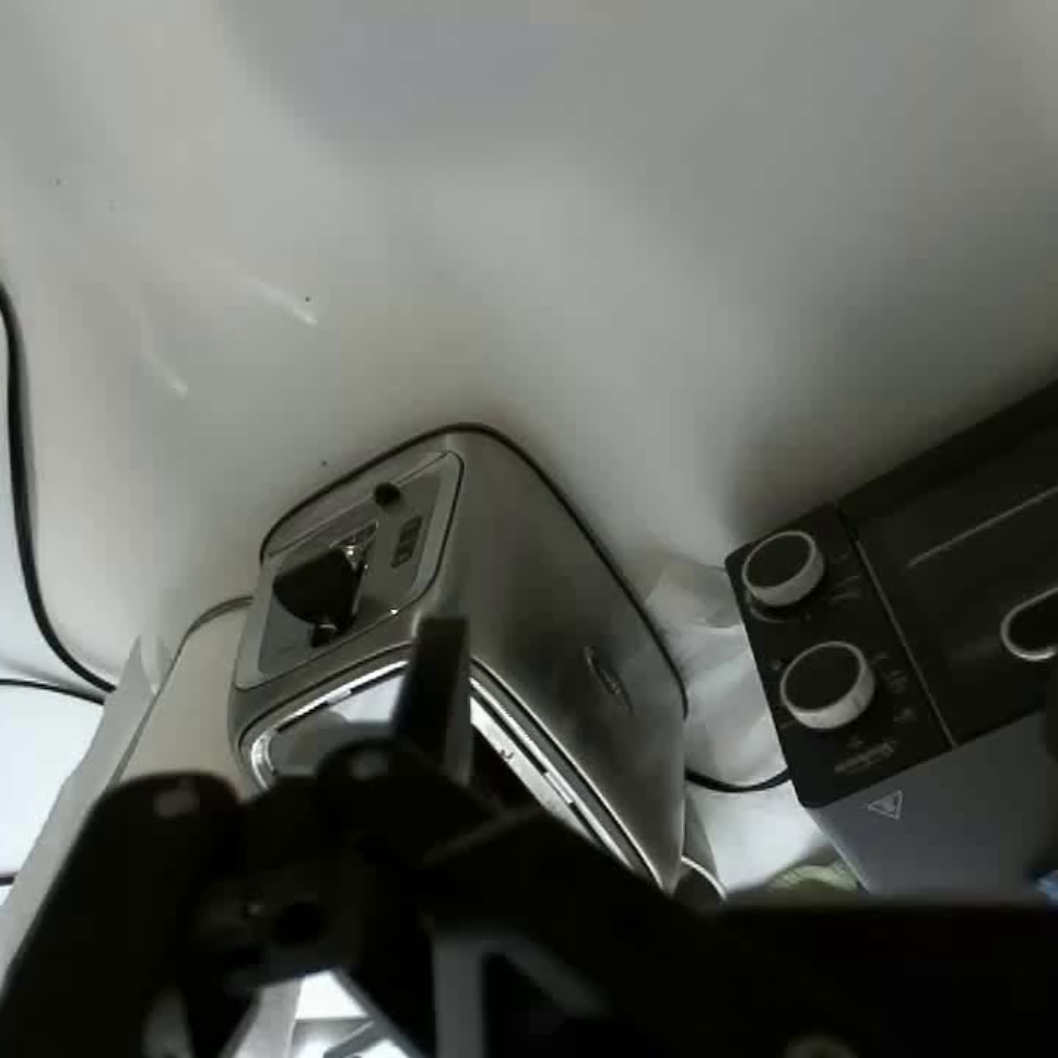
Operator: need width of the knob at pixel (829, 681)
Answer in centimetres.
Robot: Approx. 4.4 cm
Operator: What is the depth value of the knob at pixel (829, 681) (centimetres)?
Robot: Approx. 50.7 cm
